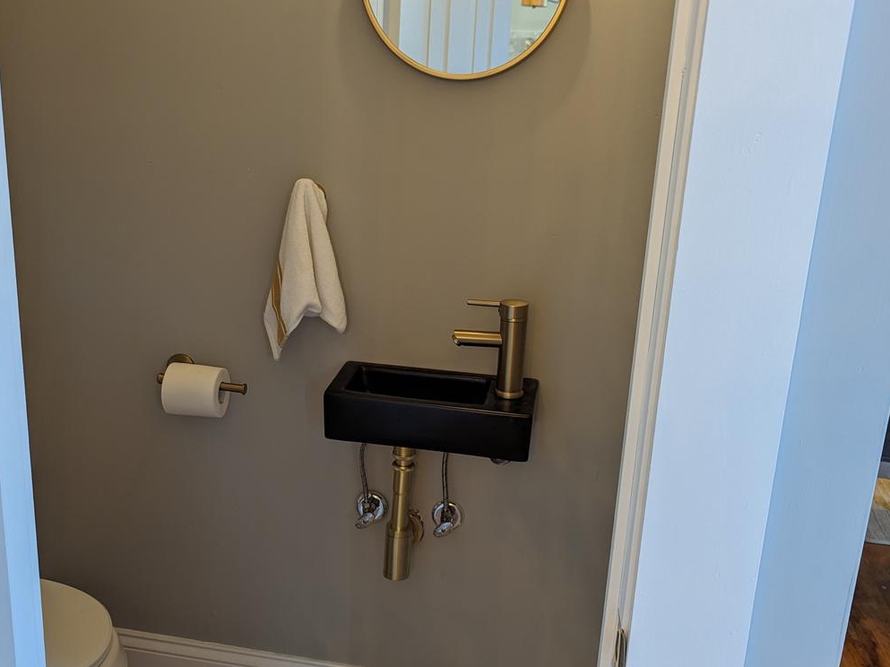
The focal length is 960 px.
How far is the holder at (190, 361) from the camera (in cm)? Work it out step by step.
Edges: (156, 374), (247, 385)
Real size ≈ 18.2 cm
Size in the image = sqrt((247 - 156)^2 + (385 - 374)^2) = 92 px
Distance = focal length * real size / size in the image = 960 * 18.2 / 92 = 189.9 cm
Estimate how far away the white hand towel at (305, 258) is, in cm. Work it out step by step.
Edges: (307, 178), (335, 331)
Real size ≈ 29.5 cm
Size in the image = sqrt((335 - 307)^2 + (331 - 178)^2) = 156 px
Distance = focal length * real size / size in the image = 960 * 29.5 / 156 = 181.5 cm
